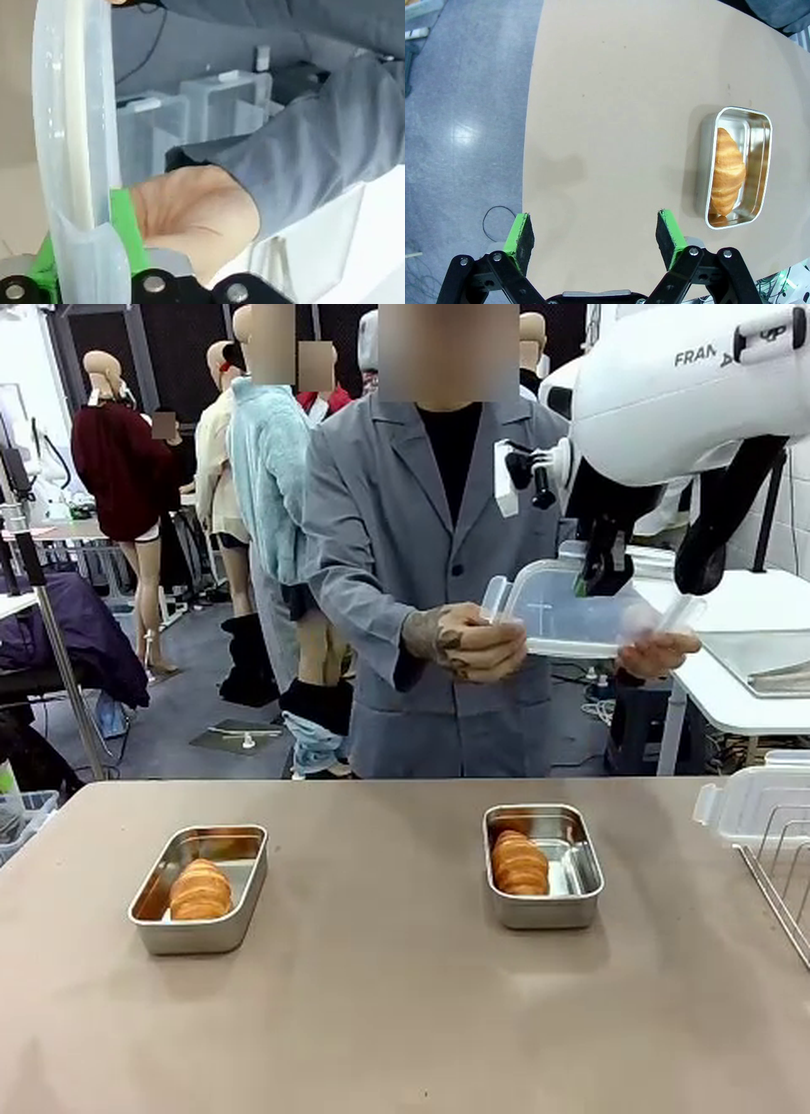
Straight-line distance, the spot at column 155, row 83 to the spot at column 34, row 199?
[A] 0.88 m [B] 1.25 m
[B] 1.25 m
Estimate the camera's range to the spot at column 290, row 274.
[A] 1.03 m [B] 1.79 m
[A] 1.03 m
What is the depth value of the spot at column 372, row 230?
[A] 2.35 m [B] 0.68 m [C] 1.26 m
[C] 1.26 m
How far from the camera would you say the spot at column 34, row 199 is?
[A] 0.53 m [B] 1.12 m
[A] 0.53 m
